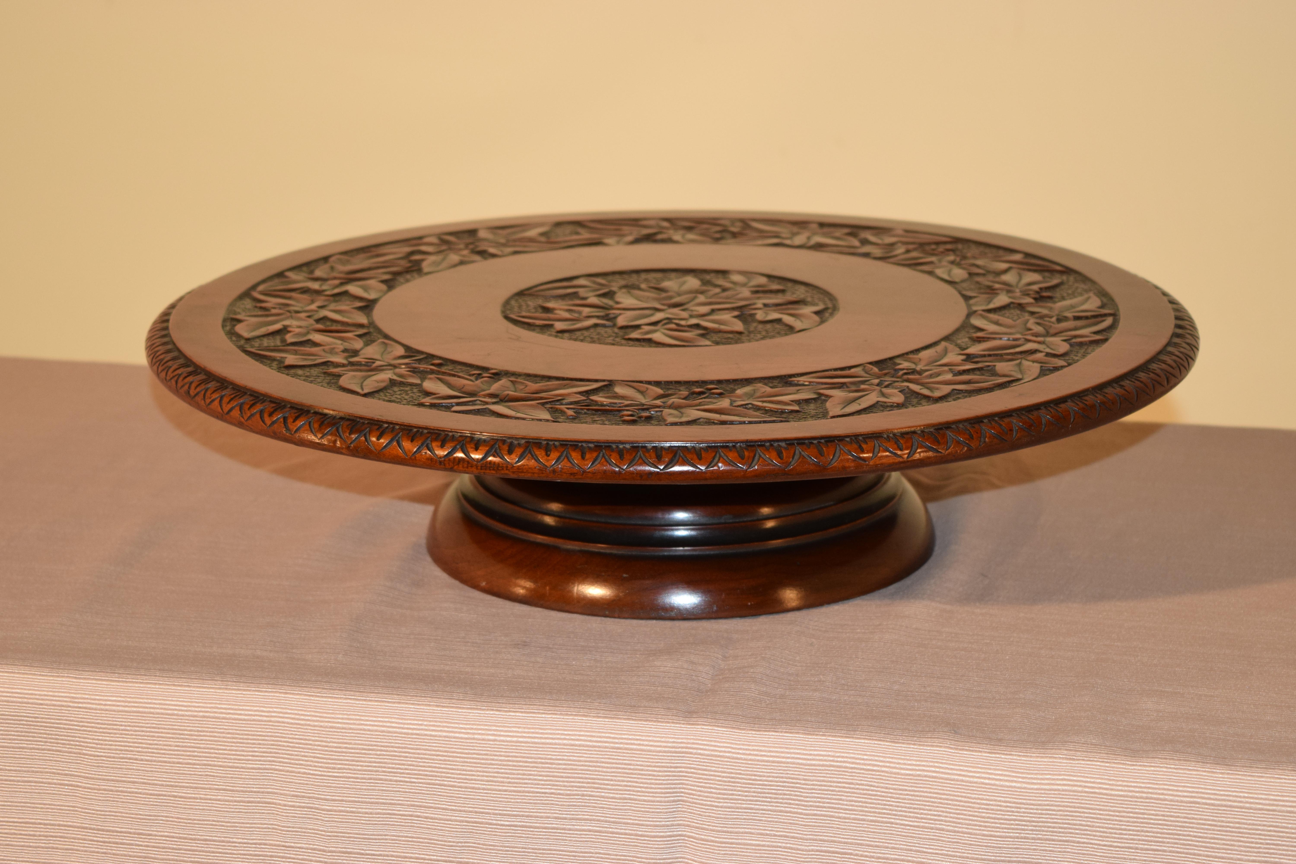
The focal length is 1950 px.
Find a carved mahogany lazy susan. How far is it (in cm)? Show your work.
Pixel: (677, 391)
Edges: (171, 384), (1182, 376)
Apparent size = √((1182 - 171)² + (384 - 376)²) = 1011 px
Real size ≈ 43.8 cm
Distance = focal length × real size / apparent size = 1950 × 43.8 / 1011 = 84.5 cm
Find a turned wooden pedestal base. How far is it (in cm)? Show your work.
Pixel: (680, 544)
Edges: (428, 544), (929, 540)
Apparent size = √((929 - 428)² + (544 - 540)²) = 501 px
Real size ≈ 21.7 cm
Distance = focal length × real size / apparent size = 1950 × 21.7 / 501 = 84.5 cm
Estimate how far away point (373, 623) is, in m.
0.83
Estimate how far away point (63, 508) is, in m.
0.96
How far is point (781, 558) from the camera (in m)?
0.84
